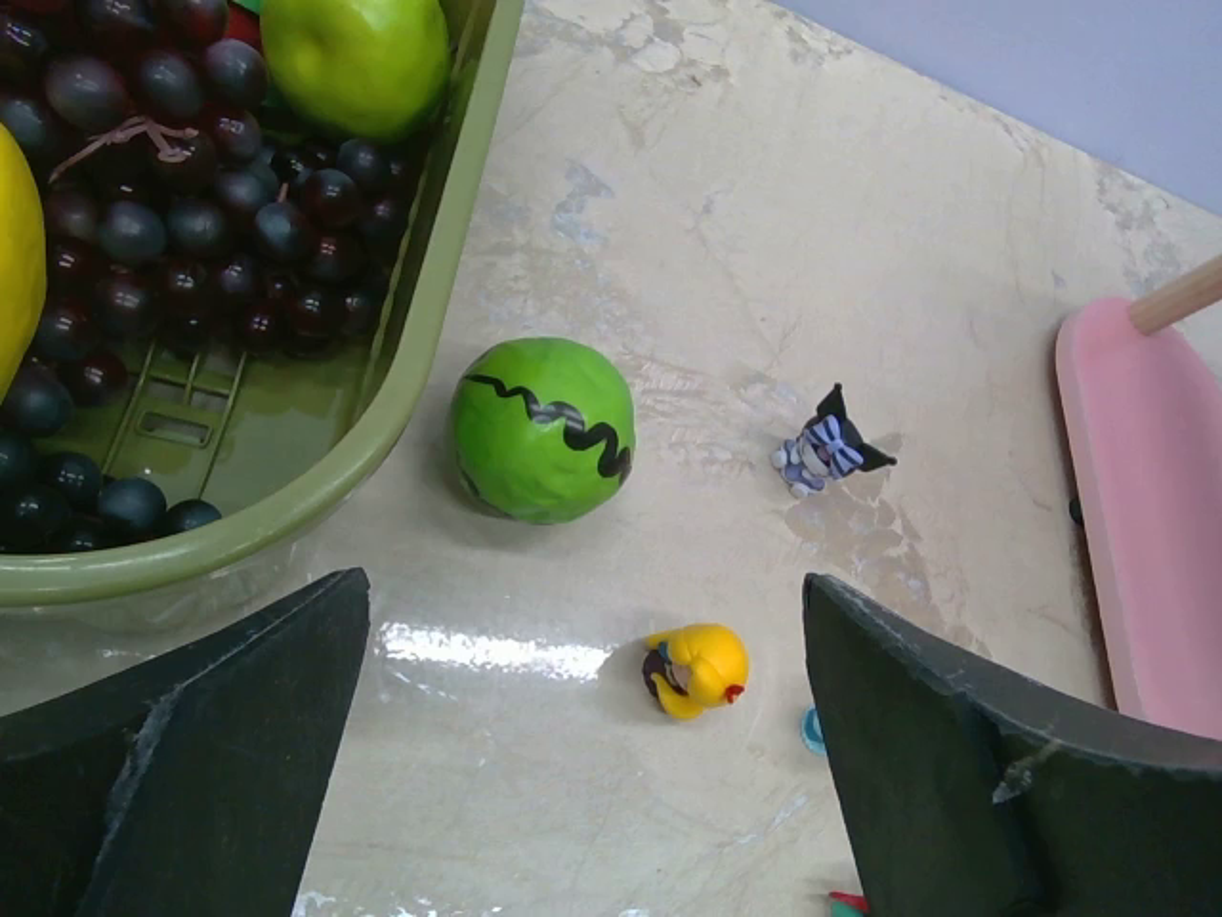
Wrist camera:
farther item, the green wavy-striped ball vs the pink toy at (x=1138, y=392):
pink toy
the yellow toy at (x=694, y=669) aperture needed (inches):
1.3
the green wavy-striped ball grip opening (inches):
2.9
measured depth of the yellow toy at (x=694, y=669) (inches):
12.0
